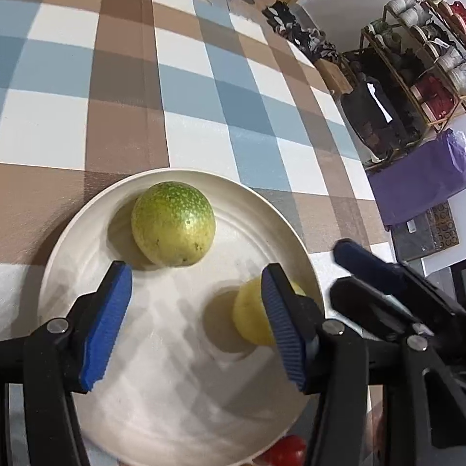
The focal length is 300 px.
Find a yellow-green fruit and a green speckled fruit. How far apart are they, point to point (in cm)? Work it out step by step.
Yellow-green fruit: pixel (249, 316), depth: about 16.4 cm
Green speckled fruit: pixel (173, 223), depth: about 15.1 cm
Offset across the image: about 7.2 cm
Depth offset = 16.4 - 15.1 = 1.3 cm
Distance = sqrt(offset across the image^2 + depth offset^2) = sqrt(7.2^2 + 1.3^2) = 7.3 cm
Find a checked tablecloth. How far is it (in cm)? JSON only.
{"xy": [12, 91], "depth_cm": 18.5}
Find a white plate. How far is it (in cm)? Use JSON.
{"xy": [167, 435], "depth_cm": 13.4}
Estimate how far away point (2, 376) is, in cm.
6.0
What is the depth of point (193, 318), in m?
0.180
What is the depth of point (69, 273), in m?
0.145
